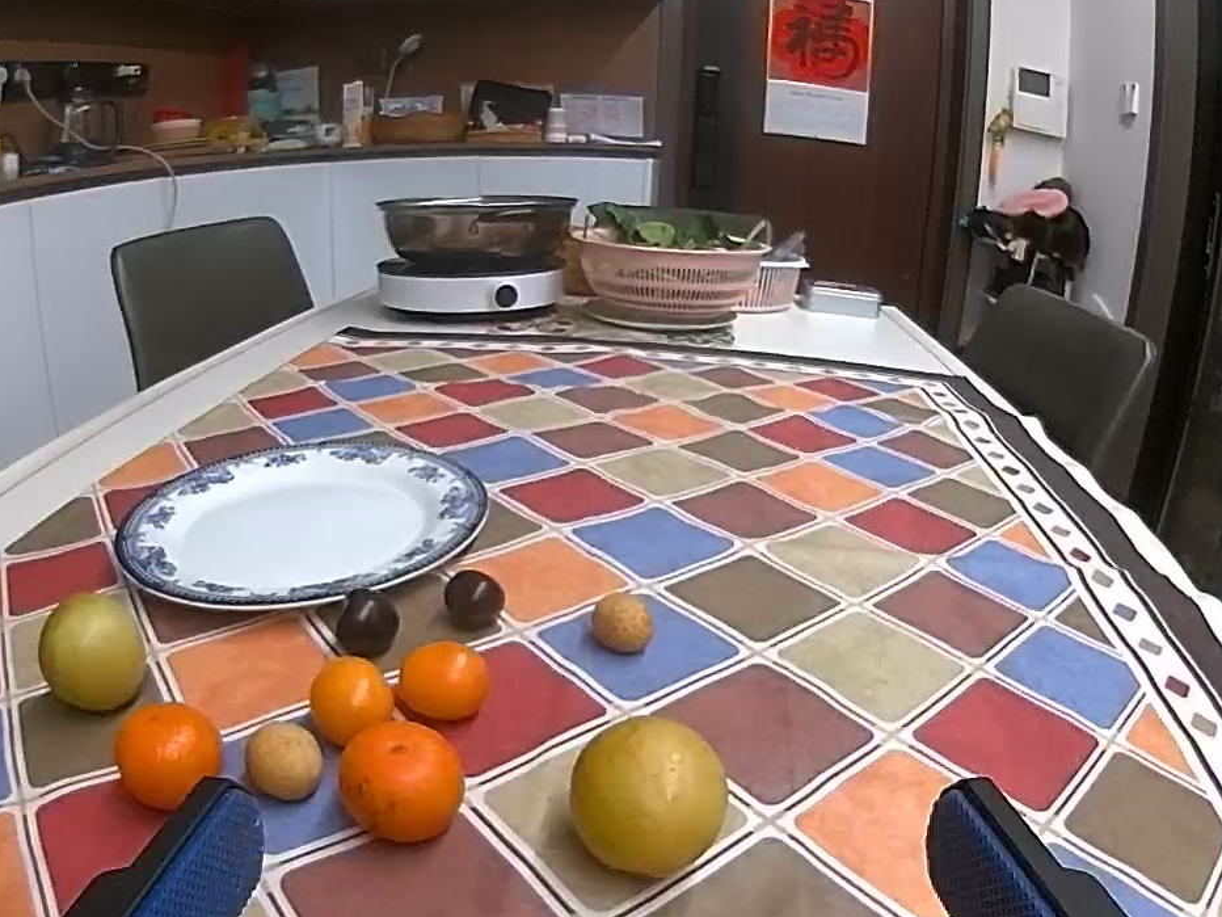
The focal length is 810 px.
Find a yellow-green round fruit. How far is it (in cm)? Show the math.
Position in the image: (645, 785)
Edges: (570, 780), (724, 811)
Span in pixels = √((724 − 570)² + (811 − 780)²) = 157 px
True span ≈ 4.7 cm
Depth = focal length × true span ÷ span in pixels = 810 × 4.7 ÷ 157 = 24.2 cm
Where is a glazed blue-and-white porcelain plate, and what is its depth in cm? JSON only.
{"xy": [303, 524], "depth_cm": 45.0}
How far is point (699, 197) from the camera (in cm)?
238.4
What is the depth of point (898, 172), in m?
2.26
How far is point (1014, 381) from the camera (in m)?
0.85
